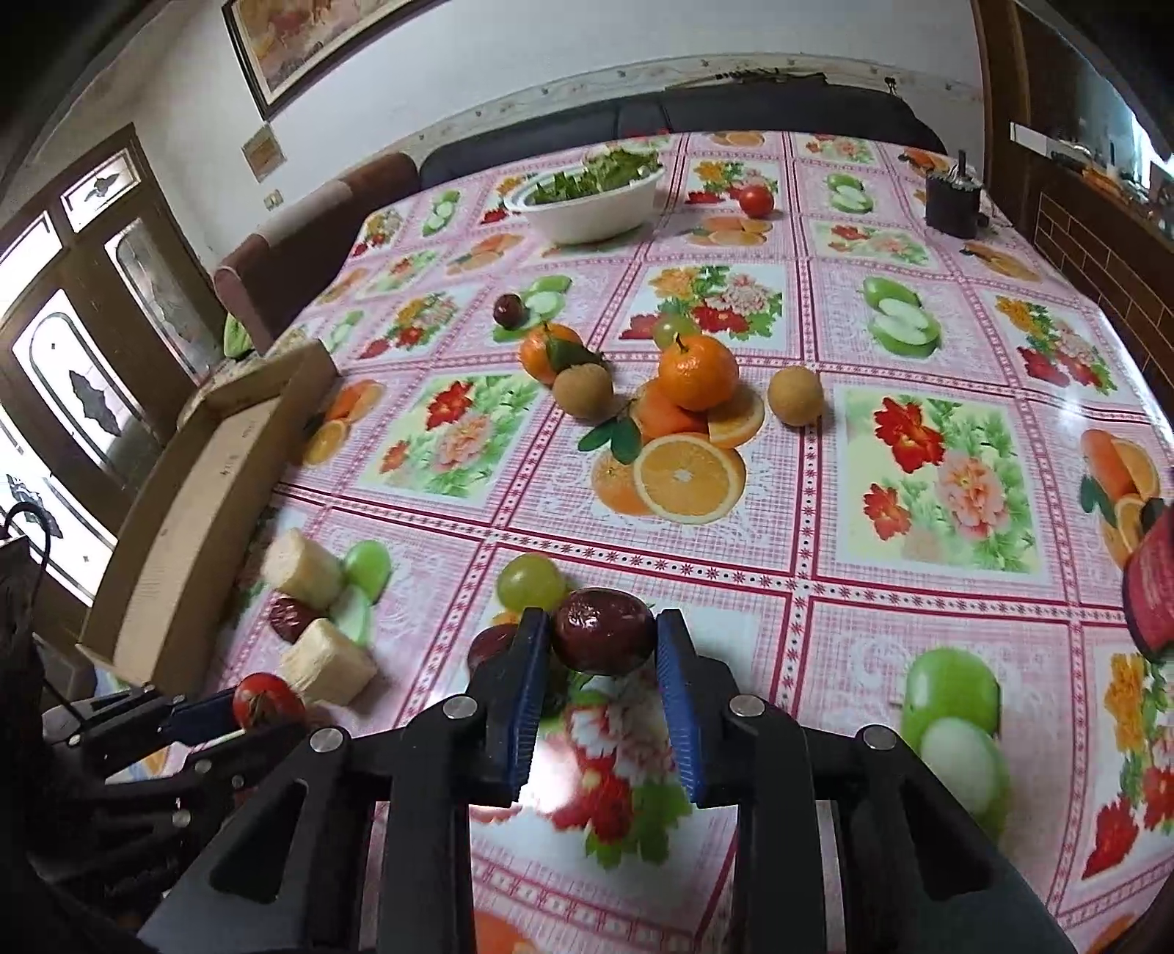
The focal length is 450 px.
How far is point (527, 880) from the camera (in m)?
0.10
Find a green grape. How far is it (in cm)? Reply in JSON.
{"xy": [532, 581], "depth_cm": 15.0}
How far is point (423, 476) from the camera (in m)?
0.22
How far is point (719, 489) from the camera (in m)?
0.17
